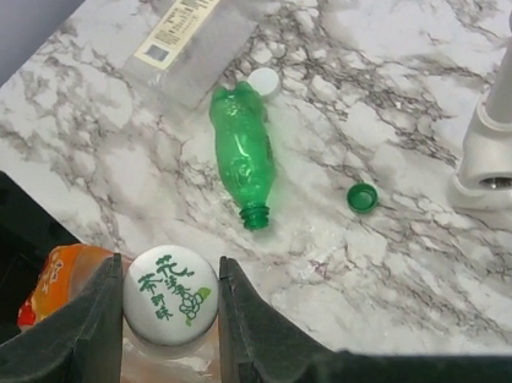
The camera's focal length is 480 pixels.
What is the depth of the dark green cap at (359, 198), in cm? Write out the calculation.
Actual span ≈ 3.0 cm
Edges: (347, 198), (377, 198)
Apparent span = 377 - 347 = 30 px
Distance from the camera = focal length * actual span / apparent span = 480 * 3.0 / 30 = 48.0 cm
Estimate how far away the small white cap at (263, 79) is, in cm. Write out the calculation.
Actual span ≈ 4.2 cm
Edges: (254, 69), (277, 94)
Apparent span = sqrt((277 - 254)^2 + (94 - 69)^2) = 34 px
Distance from the camera = focal length * actual span / apparent span = 480 * 4.2 / 34 = 59.3 cm
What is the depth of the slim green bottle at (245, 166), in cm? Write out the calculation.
Actual span ≈ 15.5 cm
Edges: (233, 89), (256, 229)
Apparent span = sqrt((256 - 233)^2 + (229 - 89)^2) = 142 px
Distance from the camera = focal length * actual span / apparent span = 480 * 15.5 / 142 = 52.4 cm
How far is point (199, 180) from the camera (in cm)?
56.5
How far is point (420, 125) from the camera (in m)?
0.504
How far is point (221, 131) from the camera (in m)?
0.515
